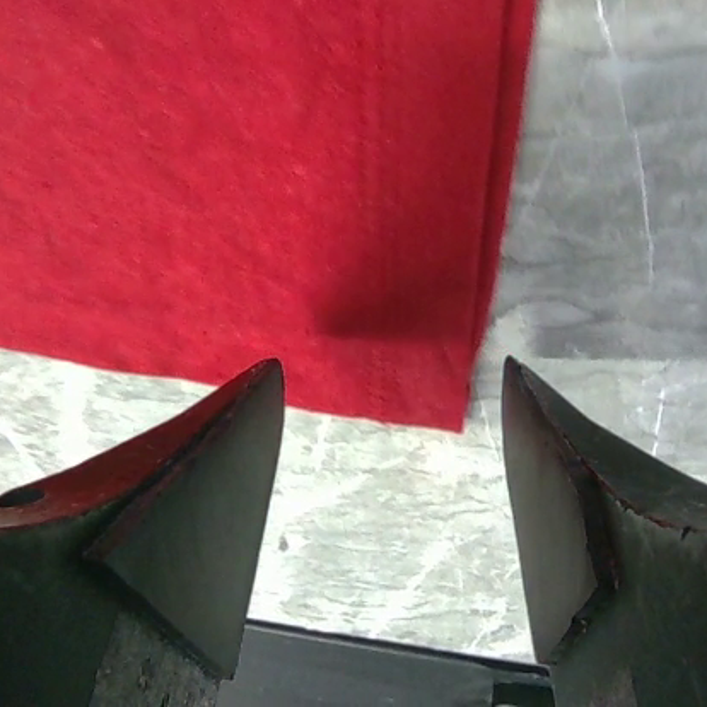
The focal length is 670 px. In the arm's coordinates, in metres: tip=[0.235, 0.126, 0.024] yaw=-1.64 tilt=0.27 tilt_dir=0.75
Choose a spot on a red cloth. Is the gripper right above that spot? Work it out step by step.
Red cloth: at (181, 134)
Where the gripper would land: (403, 335)
Gap right in the picture ~ -0.044 m
Gap up in the picture ~ 0.048 m
Picture right, in the arm's axes = (cos(yaw), sin(yaw)) = (cos(-1.64), sin(-1.64)) = (-0.069, -0.998)
Picture up, in the arm's axes = (-sin(yaw), cos(yaw)) = (0.998, -0.069)
Move = gap right * picture right + gap up * picture up = -0.044 * (-0.069, -0.998) + 0.048 * (0.998, -0.069) = (0.051, 0.041) m
New position = tip + move = (0.235, 0.126) + (0.051, 0.041) = (0.286, 0.167) m
Distance to move = sqrt(0.051**2 + 0.041**2) = 0.065 m
Lined up (within 0.02 m)? 0.065 >= 0.02, so no
